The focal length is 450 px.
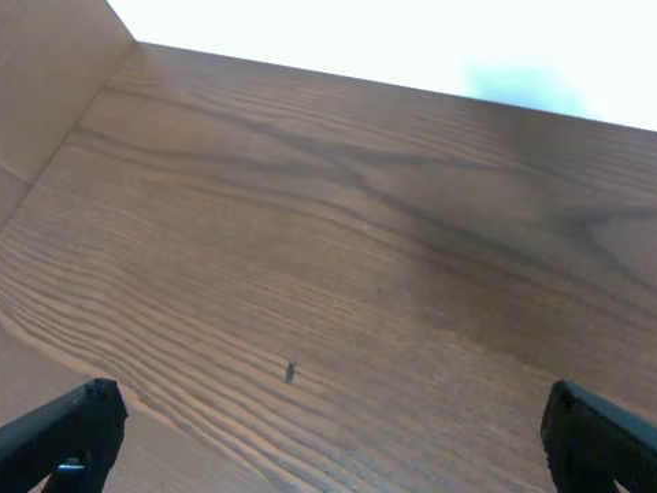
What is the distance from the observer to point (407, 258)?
1.155 feet

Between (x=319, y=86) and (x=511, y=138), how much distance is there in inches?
7.52

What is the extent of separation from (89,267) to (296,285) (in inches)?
8.14

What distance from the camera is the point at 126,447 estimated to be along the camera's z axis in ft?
1.110

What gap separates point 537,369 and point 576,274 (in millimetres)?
75

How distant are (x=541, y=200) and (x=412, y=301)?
0.425 ft

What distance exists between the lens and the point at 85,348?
15.03 inches

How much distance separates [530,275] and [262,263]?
0.693 feet

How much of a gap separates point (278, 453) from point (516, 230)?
0.242 meters

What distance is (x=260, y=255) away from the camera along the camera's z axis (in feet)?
1.253

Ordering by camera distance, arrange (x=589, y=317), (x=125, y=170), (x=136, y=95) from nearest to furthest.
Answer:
(x=589, y=317)
(x=125, y=170)
(x=136, y=95)

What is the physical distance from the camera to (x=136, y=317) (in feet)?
1.259

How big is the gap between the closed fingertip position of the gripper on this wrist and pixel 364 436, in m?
0.233

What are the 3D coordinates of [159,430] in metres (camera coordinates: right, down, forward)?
(-0.130, 0.141, 0.338)

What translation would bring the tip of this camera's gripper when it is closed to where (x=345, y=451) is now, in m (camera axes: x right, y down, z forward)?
(0.013, 0.107, 0.209)

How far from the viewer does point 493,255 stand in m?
0.338

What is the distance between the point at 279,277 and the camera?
0.369 m

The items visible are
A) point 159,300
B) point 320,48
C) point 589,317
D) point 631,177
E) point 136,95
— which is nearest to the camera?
point 589,317

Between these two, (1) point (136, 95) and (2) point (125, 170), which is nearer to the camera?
(2) point (125, 170)

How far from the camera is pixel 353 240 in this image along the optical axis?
1.208 feet

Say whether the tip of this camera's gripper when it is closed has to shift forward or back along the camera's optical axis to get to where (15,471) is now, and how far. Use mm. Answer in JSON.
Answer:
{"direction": "back", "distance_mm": 26}

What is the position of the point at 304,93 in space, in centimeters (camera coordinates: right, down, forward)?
(-2.4, -15.3, 44.7)

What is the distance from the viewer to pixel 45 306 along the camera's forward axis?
40.9cm

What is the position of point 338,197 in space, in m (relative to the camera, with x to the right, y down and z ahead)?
(0.009, -0.042, 0.388)

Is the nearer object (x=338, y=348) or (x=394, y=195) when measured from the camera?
(x=338, y=348)

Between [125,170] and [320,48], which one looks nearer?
[320,48]

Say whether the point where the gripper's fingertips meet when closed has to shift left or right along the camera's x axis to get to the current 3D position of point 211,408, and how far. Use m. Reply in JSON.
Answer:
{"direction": "left", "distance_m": 0.088}
